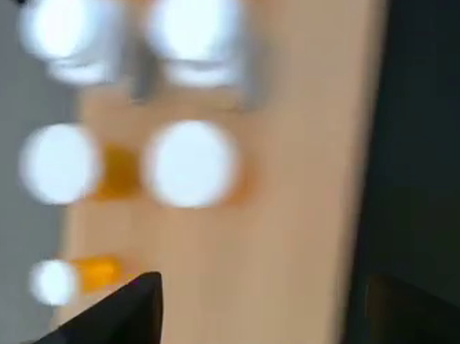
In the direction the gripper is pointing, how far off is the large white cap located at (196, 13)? ~0.135 metres.
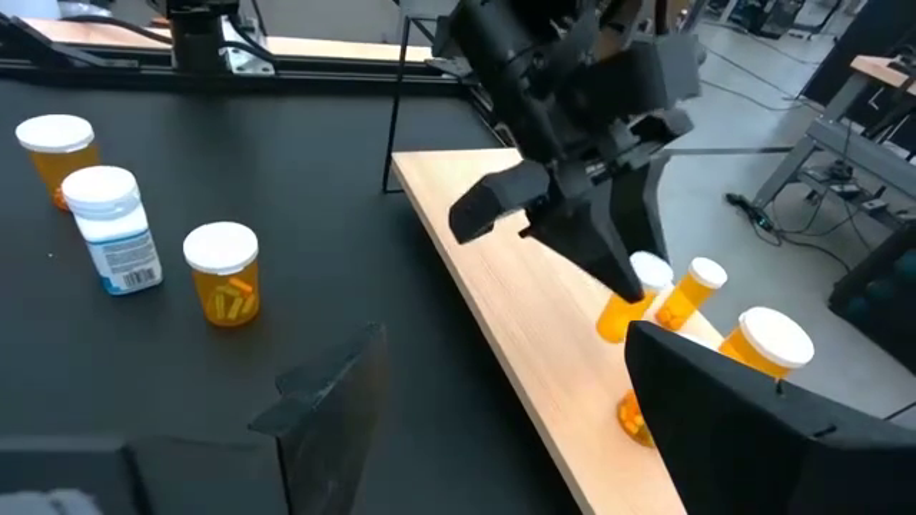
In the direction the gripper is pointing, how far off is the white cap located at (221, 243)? ~0.198 metres.
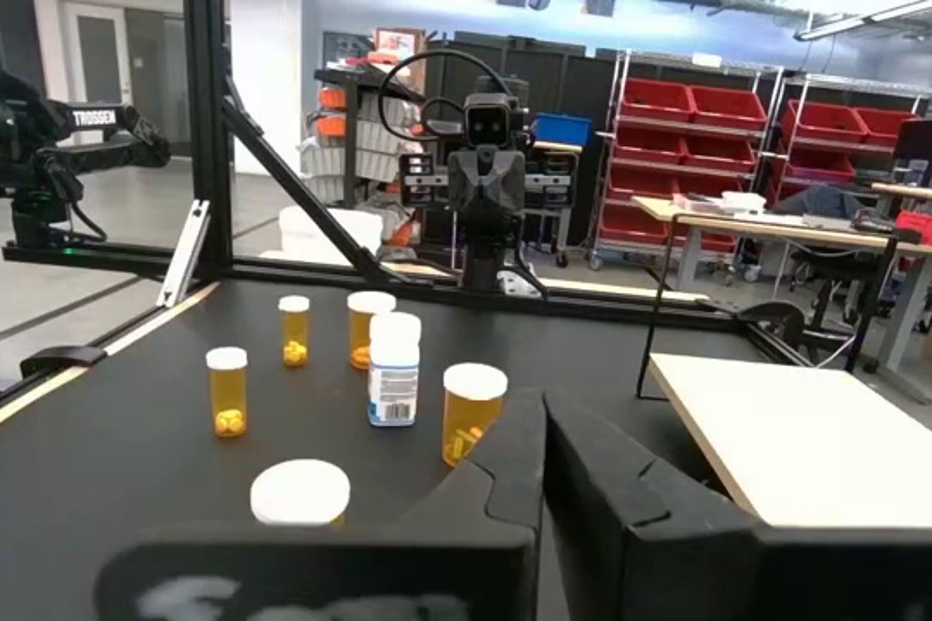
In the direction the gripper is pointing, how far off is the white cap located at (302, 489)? ~0.123 metres.
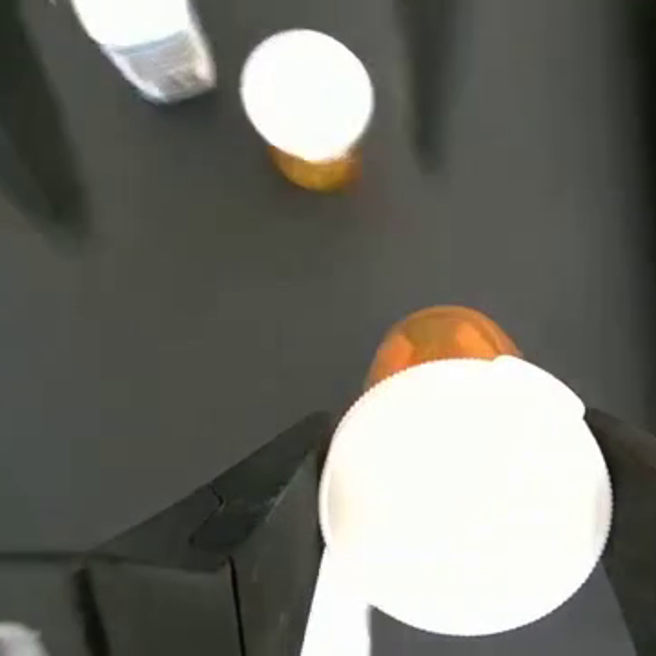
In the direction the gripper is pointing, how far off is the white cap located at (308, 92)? ~0.140 metres.
